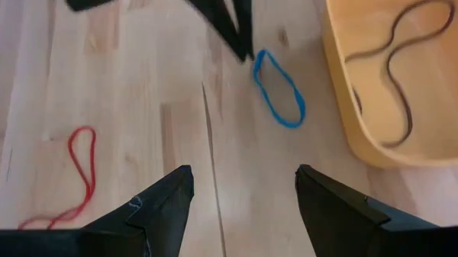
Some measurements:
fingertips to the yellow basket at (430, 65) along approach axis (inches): 4.3
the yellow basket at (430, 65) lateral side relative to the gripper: right
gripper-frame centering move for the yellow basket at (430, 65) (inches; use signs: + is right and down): 6.1, -1.5
